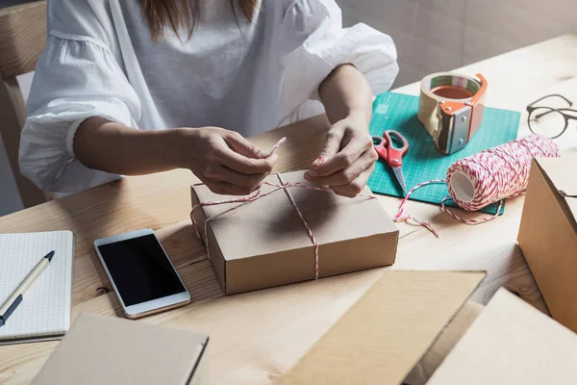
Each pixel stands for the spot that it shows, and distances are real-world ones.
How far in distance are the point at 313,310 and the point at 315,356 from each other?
0.18m

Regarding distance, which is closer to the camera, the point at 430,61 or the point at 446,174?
the point at 446,174

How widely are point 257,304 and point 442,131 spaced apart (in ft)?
1.34

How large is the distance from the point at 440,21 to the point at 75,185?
3.75 feet

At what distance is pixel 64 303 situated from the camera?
0.69 m

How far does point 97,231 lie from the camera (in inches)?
31.5

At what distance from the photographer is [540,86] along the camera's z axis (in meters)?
1.14

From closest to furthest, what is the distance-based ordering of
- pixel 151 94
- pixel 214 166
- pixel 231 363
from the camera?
pixel 231 363 < pixel 214 166 < pixel 151 94

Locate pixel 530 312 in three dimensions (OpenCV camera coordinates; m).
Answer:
(0.20, 0.10, 0.54)

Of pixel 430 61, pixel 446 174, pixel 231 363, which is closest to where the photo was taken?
pixel 231 363

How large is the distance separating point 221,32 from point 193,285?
524 millimetres

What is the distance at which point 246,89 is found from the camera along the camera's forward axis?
3.93 feet

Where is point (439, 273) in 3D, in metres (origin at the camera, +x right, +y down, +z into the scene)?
(0.13, 0.07, 0.56)

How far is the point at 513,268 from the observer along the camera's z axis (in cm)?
76

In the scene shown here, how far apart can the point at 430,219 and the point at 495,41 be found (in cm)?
96

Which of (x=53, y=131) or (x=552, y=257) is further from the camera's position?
(x=53, y=131)

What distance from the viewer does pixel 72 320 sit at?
677 millimetres

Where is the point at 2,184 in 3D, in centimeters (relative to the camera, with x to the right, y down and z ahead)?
(-83, -2, 187)

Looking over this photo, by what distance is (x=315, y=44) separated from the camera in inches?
41.5

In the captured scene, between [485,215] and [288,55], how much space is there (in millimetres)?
440

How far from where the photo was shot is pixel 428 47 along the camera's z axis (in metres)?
1.81

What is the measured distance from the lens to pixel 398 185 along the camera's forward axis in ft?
2.90

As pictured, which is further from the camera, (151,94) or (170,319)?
(151,94)
